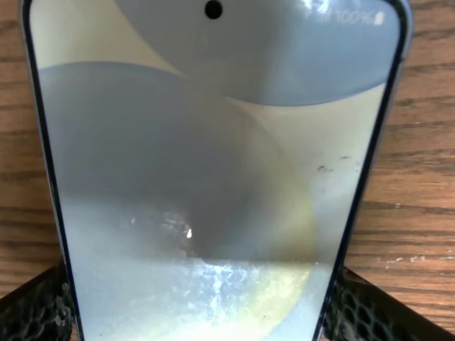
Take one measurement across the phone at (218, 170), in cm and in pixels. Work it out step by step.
Real size ≈ 7.8 cm
Opposite edges: (47, 170), (368, 170)
Size in the image = 368 - 47 = 321 px
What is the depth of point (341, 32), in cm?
6.1
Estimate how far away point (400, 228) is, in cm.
8.7
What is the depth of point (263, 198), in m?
0.07
